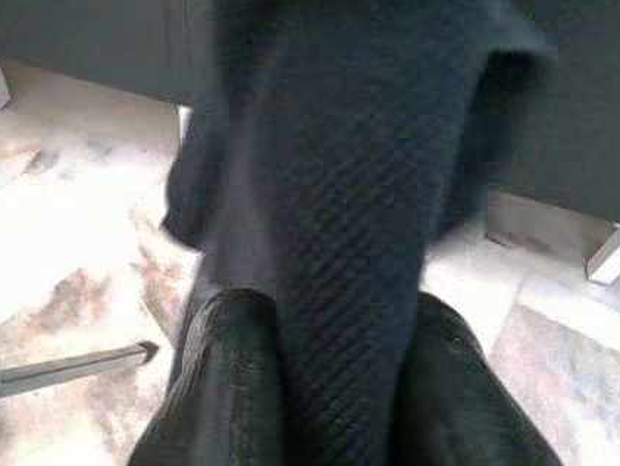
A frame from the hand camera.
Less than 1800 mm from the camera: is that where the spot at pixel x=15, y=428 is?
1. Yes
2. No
1. Yes
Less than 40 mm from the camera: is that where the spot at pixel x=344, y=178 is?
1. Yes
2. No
2. No
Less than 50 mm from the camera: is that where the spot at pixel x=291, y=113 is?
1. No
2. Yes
1. No
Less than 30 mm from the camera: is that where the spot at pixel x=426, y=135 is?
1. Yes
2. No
2. No
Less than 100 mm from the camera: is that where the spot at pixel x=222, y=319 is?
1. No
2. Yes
2. Yes
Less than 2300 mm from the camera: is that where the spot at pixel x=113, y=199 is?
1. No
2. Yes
2. Yes
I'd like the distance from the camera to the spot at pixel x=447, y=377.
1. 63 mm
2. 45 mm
1. 63 mm
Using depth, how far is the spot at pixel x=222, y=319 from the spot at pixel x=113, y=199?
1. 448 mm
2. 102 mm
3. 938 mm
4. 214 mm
3. 938 mm
